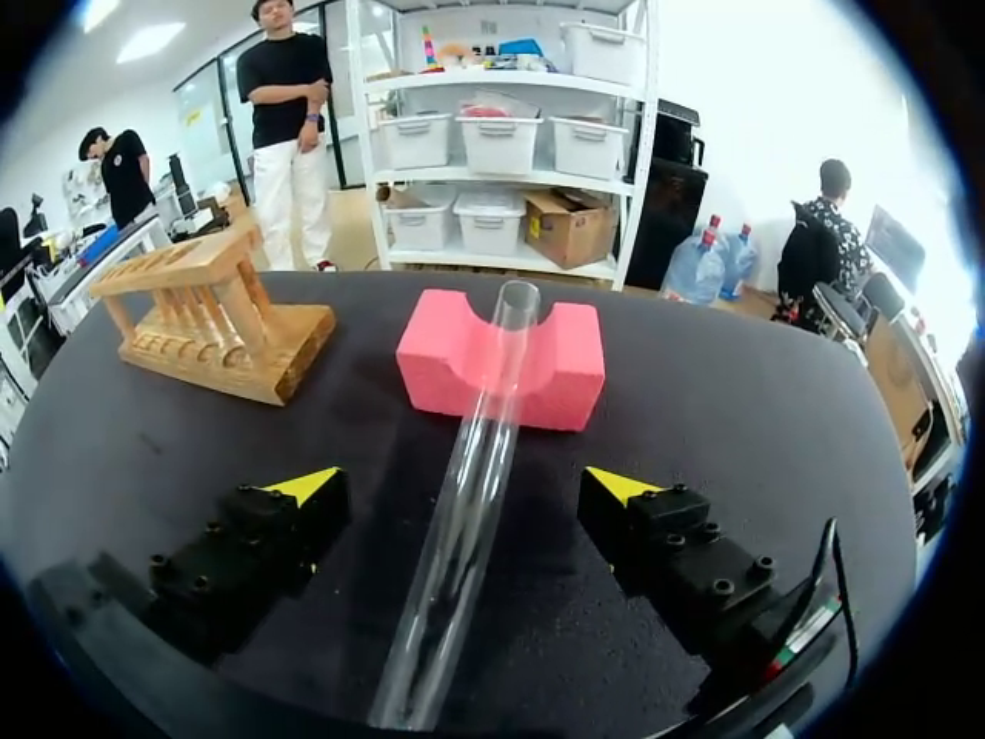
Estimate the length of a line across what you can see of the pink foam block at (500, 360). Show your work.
True size: about 7.8 cm
Endpoints: (397, 349), (604, 371)
Size in pixels = sqrt((604 - 397)^2 + (371 - 349)^2) = 208 px
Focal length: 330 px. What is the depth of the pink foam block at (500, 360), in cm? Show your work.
Depth = focal length * true size / size in pixels = 330 * 7.8 / 208 = 12.4 cm
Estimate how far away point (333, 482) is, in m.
0.101
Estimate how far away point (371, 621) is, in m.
0.082
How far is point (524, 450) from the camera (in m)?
0.133
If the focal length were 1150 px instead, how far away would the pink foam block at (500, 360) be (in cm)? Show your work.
Depth = focal length * true size / size in pixels = 1150 * 7.8 / 208 = 43.1 cm
